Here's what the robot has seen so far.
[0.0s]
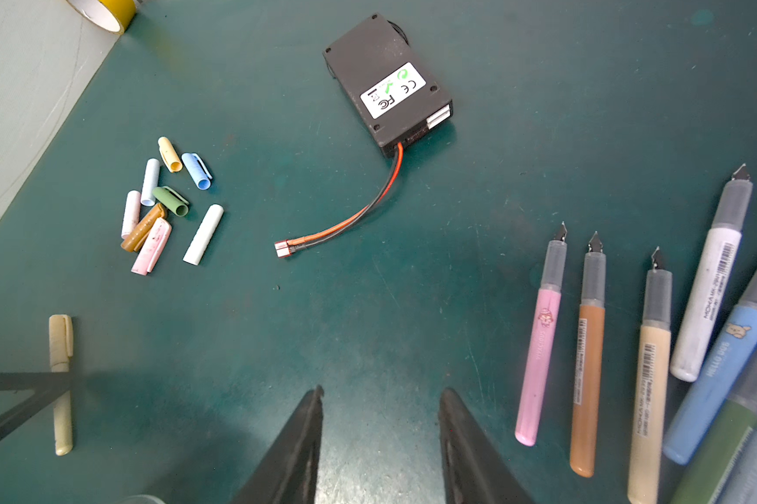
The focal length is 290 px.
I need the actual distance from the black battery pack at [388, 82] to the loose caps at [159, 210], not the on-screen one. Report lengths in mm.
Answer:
274 millimeters
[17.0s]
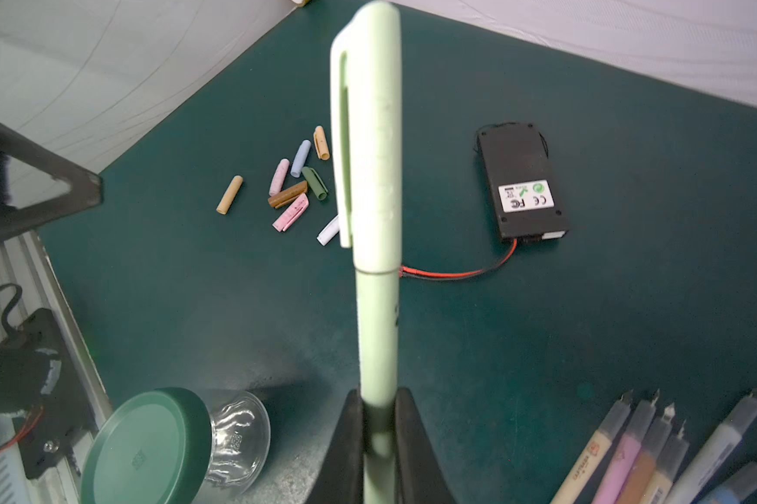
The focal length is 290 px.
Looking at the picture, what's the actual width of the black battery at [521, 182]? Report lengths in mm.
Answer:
70 millimeters
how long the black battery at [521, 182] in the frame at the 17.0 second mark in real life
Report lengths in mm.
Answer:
144 millimeters
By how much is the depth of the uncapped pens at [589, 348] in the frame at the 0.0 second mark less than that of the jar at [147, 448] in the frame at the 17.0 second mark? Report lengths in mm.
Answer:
37 millimeters
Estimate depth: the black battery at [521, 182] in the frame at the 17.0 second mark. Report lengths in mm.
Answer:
323 millimeters
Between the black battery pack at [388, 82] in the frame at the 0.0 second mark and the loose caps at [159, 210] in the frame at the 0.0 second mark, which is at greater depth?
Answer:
the loose caps
